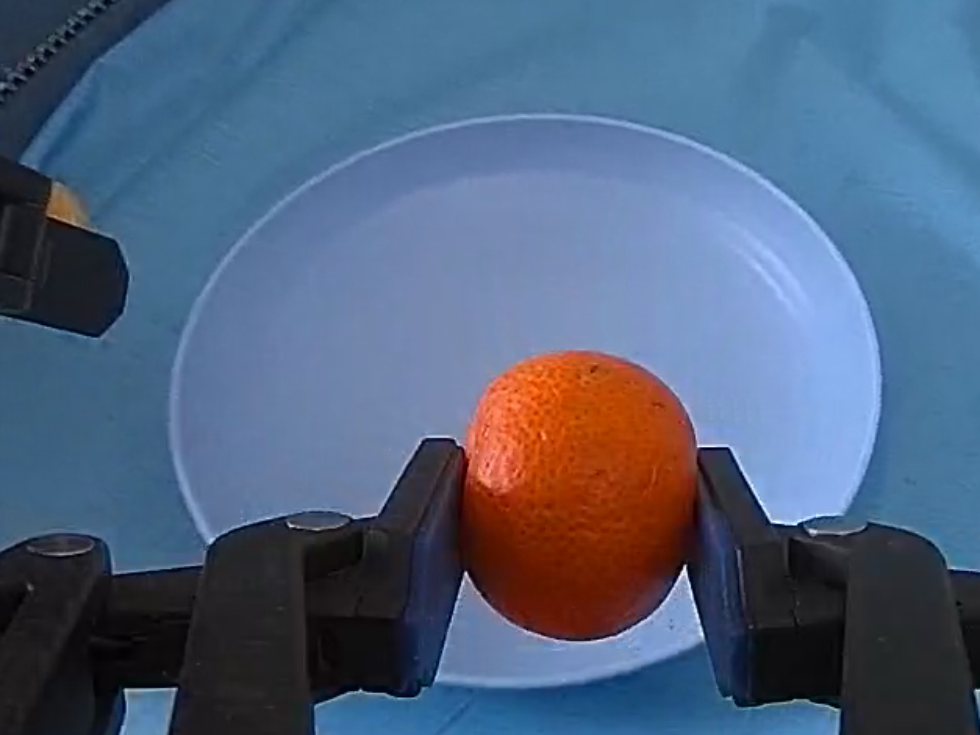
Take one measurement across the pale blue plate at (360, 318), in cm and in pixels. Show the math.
Actual span ≈ 20.1 cm
Edge pixels: (183, 332), (867, 312)
Apparent span = √((867 − 183)² + (332 − 312)²) = 684 px
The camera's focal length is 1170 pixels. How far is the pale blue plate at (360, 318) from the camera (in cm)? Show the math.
Depth = focal length × actual span / apparent span = 1170 × 20.1 / 684 = 34.4 cm
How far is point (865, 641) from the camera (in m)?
0.078
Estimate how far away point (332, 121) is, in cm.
43.5
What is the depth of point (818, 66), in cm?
43.6
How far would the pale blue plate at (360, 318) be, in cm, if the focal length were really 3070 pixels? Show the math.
Depth = focal length × actual span / apparent span = 3070 × 20.1 / 684 = 90.2 cm
